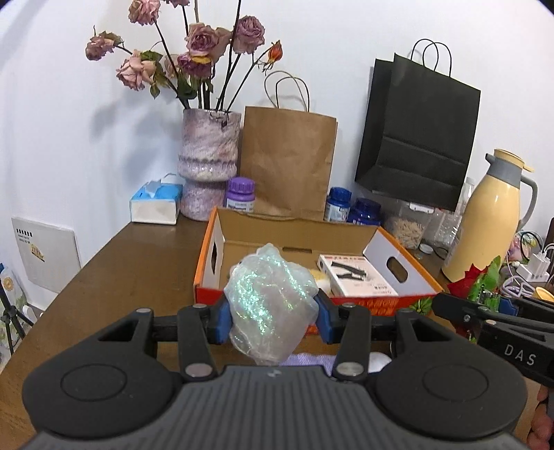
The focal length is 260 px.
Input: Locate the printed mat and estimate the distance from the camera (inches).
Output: I'd need a view that shows the printed mat, and this one doesn't.
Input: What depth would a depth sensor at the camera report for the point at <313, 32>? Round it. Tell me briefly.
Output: The point at <313, 32> sits about 19 inches away.
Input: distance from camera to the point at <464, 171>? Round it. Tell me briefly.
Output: About 20 inches.
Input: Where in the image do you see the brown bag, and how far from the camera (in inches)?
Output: <287, 162>, 21 inches
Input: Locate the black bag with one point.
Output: <419, 138>
